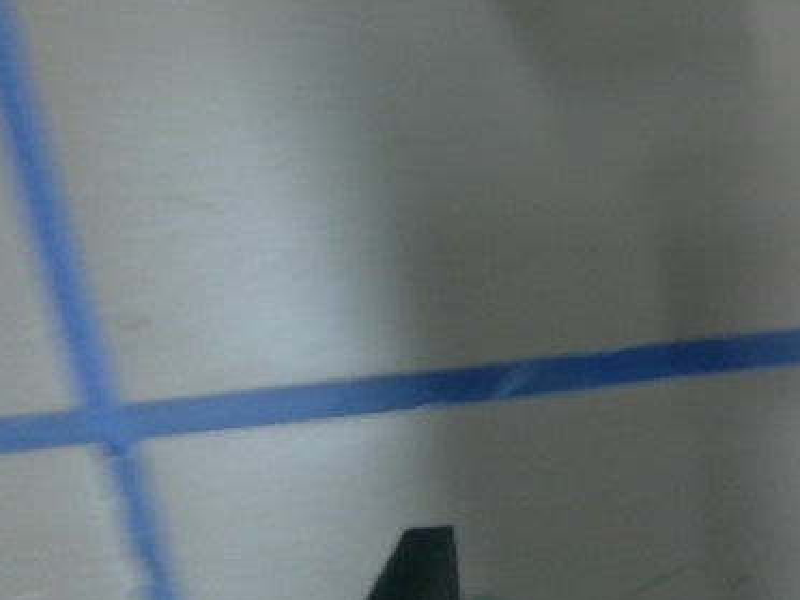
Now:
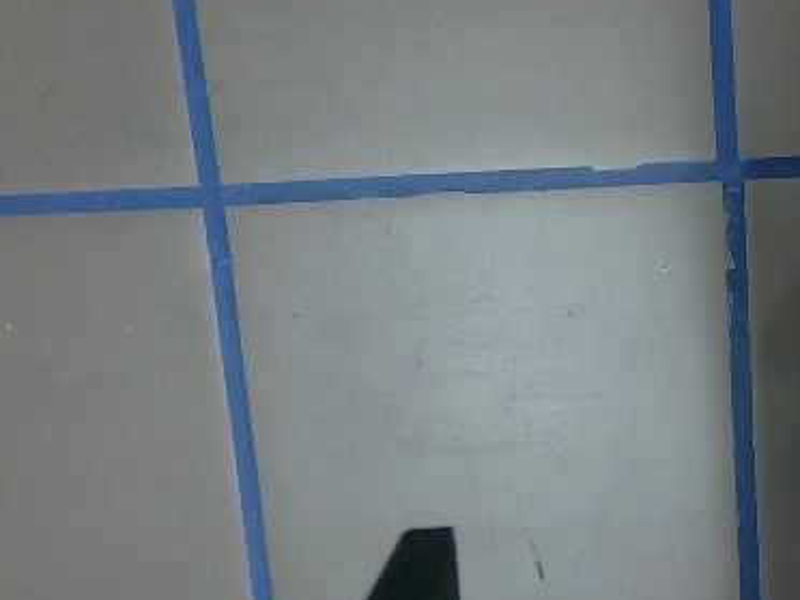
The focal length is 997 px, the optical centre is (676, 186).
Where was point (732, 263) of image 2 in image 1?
[144, 579]
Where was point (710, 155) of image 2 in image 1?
[71, 400]
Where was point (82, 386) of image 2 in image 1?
out of view
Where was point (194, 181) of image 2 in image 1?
out of view
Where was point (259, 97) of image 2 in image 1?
out of view
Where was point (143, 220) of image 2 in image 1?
out of view
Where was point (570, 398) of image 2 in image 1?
out of view
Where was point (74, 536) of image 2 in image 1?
out of view
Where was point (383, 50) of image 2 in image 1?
out of view
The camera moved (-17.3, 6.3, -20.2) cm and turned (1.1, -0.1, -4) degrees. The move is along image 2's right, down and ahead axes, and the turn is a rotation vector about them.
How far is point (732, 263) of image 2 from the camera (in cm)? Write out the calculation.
In image 1: (144, 579)
Lens distortion: small
With the camera's turn undone = (144, 579) rotated by (-1.1, 0.1, 4) degrees = (115, 562)
Shift in x = 115 - 732 = -617 px
Pixels from centre = 115 - 676 = -561 px
Depth = (focal length × move right - pixels from centre × move ahead) / shift = (997 × (-17.3) - (-561) × (-20.2)) / (-617) = (-17248.1 - 11332.2) / (-617) = -28580.3 / (-617) = 46.3 cm
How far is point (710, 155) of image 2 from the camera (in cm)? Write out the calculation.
In image 1: (71, 400)
Lens distortion: small
With the camera's turn undone = (71, 400) rotated by (-1.1, 0.1, 4) degrees = (57, 377)
Shift in x = 57 - 710 = -653 px
Pixels from centre = 57 - 676 = -619 px
Depth = (focal length × move right - pixels from centre × move ahead) / shift = (997 × (-17.3) - (-619) × (-20.2)) / (-653) = (-17248.1 - 12503.8) / (-653) = -29751.9 / (-653) = 45.6 cm
